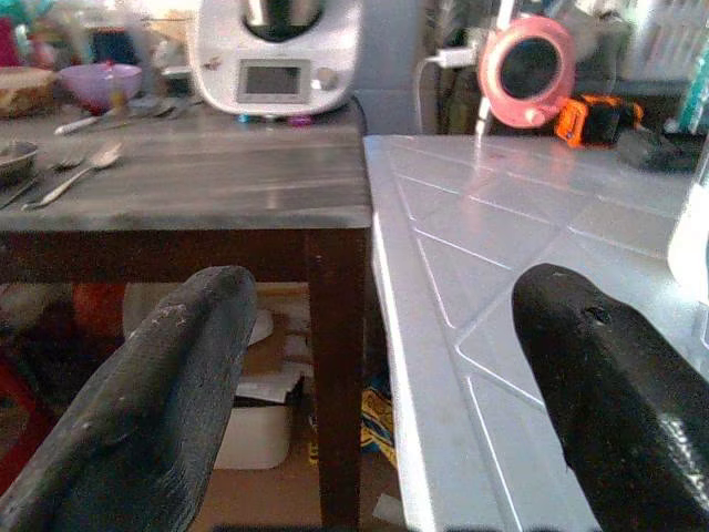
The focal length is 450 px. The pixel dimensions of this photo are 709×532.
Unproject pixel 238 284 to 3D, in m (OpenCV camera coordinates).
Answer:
(-0.025, 0.004, 0.095)

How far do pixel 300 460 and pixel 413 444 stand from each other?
84.1 cm

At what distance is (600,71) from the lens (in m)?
0.671

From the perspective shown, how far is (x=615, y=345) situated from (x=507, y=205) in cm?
38.6

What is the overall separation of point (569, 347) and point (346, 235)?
14.24 inches

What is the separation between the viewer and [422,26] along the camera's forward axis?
0.876 m

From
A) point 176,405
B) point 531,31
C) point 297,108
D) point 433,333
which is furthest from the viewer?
point 297,108

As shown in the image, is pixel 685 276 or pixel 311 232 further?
pixel 311 232

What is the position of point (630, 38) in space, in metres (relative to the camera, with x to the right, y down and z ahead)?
(0.396, -0.329, 0.645)

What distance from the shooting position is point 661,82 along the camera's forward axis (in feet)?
2.192

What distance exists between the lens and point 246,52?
0.736m

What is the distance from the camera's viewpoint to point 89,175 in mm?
497

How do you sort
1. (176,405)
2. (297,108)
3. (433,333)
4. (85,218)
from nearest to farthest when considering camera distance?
(176,405), (433,333), (85,218), (297,108)

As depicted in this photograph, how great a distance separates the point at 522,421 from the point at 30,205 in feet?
1.492

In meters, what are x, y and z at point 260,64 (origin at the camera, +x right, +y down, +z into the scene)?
(-0.156, -0.326, 0.729)

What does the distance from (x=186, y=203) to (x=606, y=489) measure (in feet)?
1.393

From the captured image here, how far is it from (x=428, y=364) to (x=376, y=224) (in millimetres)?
196

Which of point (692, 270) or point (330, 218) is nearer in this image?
point (692, 270)

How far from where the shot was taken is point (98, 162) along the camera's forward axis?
51.8cm

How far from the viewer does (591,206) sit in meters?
0.434

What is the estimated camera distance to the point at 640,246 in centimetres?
35.5

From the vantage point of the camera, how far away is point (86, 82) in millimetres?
790

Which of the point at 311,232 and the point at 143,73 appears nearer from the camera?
the point at 311,232
